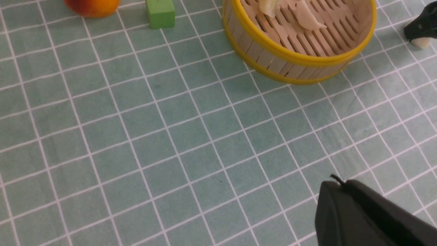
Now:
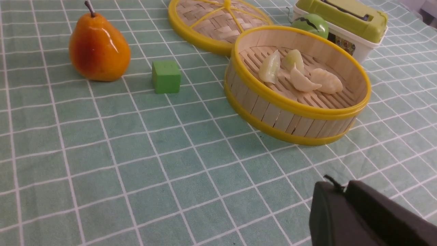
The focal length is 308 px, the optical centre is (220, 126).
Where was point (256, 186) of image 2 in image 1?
[245, 130]
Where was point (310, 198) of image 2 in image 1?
[292, 139]
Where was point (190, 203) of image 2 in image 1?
[185, 147]
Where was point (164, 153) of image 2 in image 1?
[161, 99]
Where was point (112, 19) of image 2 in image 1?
out of view
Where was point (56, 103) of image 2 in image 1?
[55, 47]
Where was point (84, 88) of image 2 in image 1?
[80, 27]
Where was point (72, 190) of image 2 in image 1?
[84, 138]
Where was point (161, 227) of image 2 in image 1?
[160, 169]
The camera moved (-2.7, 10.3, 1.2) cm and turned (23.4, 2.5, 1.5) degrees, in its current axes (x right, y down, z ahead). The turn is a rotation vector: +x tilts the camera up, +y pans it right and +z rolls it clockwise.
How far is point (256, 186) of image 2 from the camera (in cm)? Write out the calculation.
Match in image 1: (245, 130)
Lens distortion: small
With the camera's turn undone = (245, 130) rotated by (-23.4, -2.5, -1.5) degrees = (235, 263)
Disparity in y = 263 - 186 = 77 px
Pixels from centre = 263 - 126 = 137 px
Depth = (focal length × move down - pixels from centre × move ahead) / disparity = (308 × 10.3 - 137 × 1.2) / 77 = (3172.4 - 164.4) / 77 = 3008 / 77 = 39.1 cm
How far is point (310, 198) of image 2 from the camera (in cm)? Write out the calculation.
Match in image 1: (292, 139)
Lens distortion: small
With the camera's turn undone = (292, 139) rotated by (-23.4, -2.5, -1.5) degrees = (287, 272)
Disparity in y = 272 - 198 = 74 px
Pixels from centre = 272 - 126 = 146 px
Depth = (focal length × move down - pixels from centre × move ahead) / disparity = (308 × 10.3 - 146 × 1.2) / 74 = (3172.4 - 175.2) / 74 = 2997.2 / 74 = 40.5 cm
